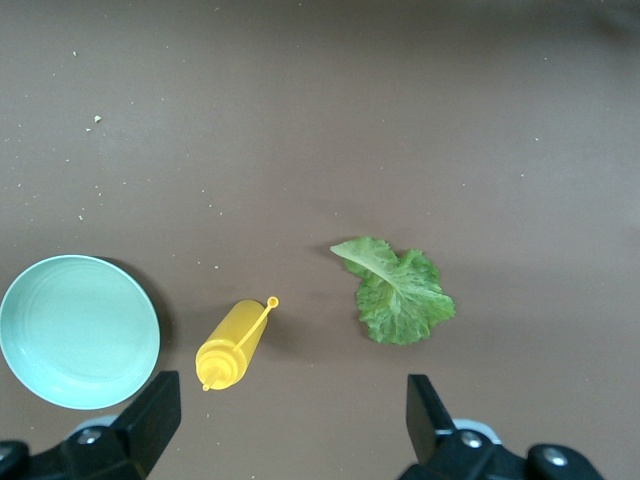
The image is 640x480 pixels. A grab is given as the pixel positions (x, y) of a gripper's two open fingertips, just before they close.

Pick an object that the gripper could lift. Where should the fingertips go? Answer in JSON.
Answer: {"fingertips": [[187, 360], [260, 352]]}

